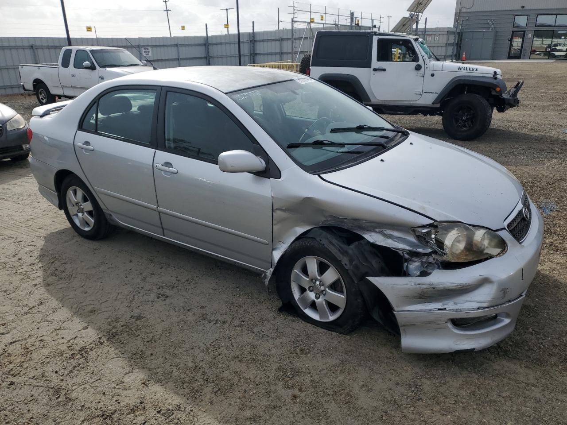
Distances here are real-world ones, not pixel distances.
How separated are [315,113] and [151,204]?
1555 millimetres

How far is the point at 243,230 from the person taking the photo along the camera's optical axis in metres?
3.24

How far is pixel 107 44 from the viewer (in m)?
23.0

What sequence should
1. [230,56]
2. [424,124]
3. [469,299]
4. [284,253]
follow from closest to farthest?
[469,299], [284,253], [424,124], [230,56]

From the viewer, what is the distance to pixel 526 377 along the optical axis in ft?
8.41

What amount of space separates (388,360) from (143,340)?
1.64 m

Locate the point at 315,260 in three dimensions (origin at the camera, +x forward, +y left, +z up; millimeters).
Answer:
(2936, -210, -314)

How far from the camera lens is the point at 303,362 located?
2793 mm

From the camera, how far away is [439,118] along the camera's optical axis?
39.8ft

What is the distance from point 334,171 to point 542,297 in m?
1.83

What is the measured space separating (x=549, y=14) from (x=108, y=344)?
134 feet

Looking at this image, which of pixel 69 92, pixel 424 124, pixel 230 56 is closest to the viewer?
pixel 424 124

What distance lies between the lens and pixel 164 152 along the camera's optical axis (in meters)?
3.57

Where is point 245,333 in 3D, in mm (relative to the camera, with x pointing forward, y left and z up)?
(3100, 261, -836)

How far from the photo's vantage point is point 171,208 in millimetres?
3602

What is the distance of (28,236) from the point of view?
482 cm

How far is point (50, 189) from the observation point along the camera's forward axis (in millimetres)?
4648

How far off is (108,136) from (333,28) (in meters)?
24.3

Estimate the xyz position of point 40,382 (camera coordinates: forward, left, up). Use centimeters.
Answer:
(273, 148, -104)

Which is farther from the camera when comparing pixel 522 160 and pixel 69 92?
pixel 69 92

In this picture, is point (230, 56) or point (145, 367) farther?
point (230, 56)

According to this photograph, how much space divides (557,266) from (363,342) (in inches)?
76.8
